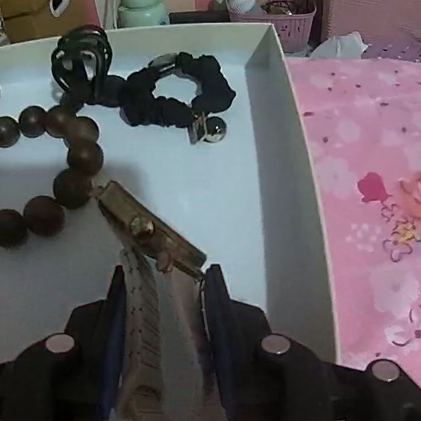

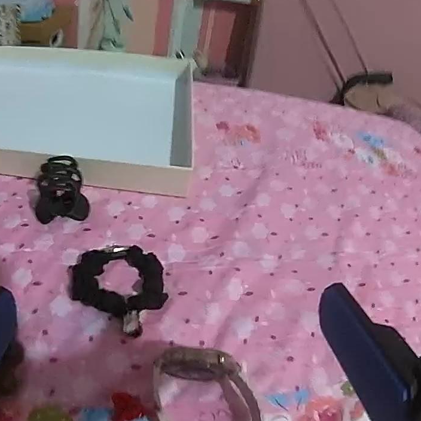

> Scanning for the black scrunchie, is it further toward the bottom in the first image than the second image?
No.
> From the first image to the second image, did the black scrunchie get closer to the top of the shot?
No.
